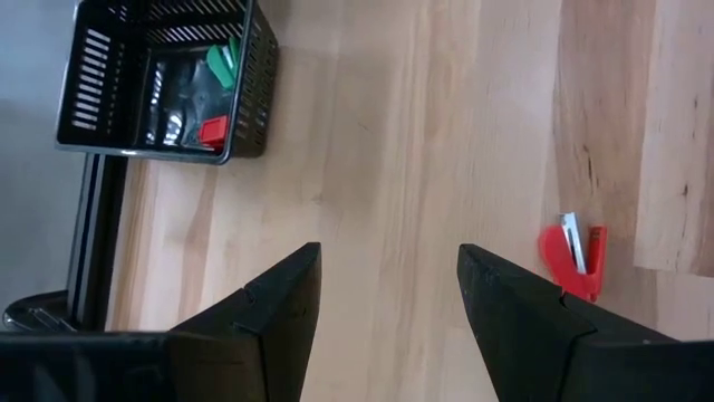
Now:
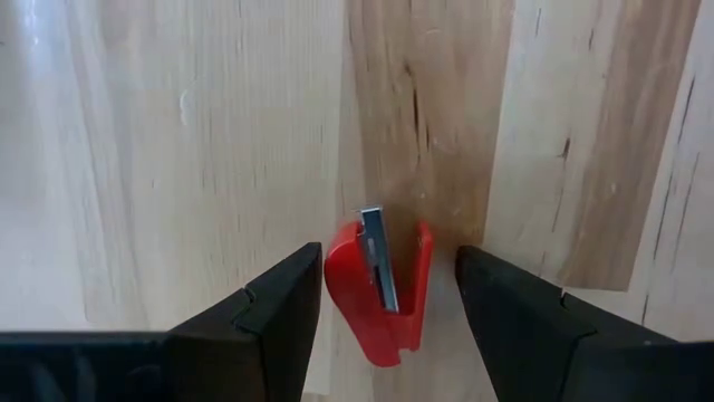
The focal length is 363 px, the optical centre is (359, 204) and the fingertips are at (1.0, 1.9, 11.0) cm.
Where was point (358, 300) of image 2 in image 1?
[562, 265]
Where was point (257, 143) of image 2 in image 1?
[498, 185]
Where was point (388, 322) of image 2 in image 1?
[581, 278]
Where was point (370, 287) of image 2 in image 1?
[570, 257]
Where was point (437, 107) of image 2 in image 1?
[603, 167]
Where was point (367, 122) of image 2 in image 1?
[561, 173]
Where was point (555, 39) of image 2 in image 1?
[671, 134]
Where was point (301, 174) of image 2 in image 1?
[522, 199]
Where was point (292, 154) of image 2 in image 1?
[517, 189]
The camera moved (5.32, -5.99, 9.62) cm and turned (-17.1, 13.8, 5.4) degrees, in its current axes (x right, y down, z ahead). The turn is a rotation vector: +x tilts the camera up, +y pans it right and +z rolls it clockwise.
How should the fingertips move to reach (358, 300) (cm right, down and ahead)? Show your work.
Same point in image 1: (562, 265)
Lens distortion: small
With the camera's turn undone = (562, 265) rotated by (17.1, -13.8, -5.4) degrees = (458, 141)
Disparity in y = 141 - 300 = -159 px
Pixels from centre = 141 - 204 = -63 px
Depth = (focal length * move down - pixels from centre * move ahead) / disparity = (363 * (-5.99) - (-63) * 9.62) / (-159) = (-2174.37 - (-606.06)) / (-159) = -1568.31 / (-159) = 9.9 cm
Right of the camera = (x - centre x) * depth / focal length = (358 - 359) * 9.9 / 363 = 0.0 cm
Down from the camera = (y - centre y) * depth / focal length = (300 - 204) * 9.9 / 363 = 2.6 cm
Offset = (right, down, depth) - fingertips = (0.0, 2.6, 9.9) - (1.0, 1.9, 11.0) = (-1.0, 0.7, -1.1) cm
Between the fingers? yes
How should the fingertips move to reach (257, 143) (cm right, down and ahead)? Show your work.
Same point in image 1: (498, 185)
Lens distortion: small
With the camera's turn undone = (498, 185) rotated by (17.1, -13.8, -5.4) degrees = (402, 66)
Disparity in x = 402 - 257 = 145 px
Pixels from centre = 402 - 359 = 43 px
Depth = (focal length * move right - pixels from centre * move ahead) / disparity = (363 * 5.32 - 43 * 9.62) / 145 = (1931.16 - 413.66) / 145 = 1517.5 / 145 = 10.5 cm
Right of the camera = (x - centre x) * depth / focal length = (257 - 359) * 10.5 / 363 = -3.0 cm
Down from the camera = (y - centre y) * depth / focal length = (143 - 204) * 10.5 / 363 = -1.8 cm
Offset = (right, down, depth) - fingertips = (-3.0, -1.8, 10.5) - (1.0, 1.9, 11.0) = (-4.0, -3.7, -0.5) cm
Between the fingers? no
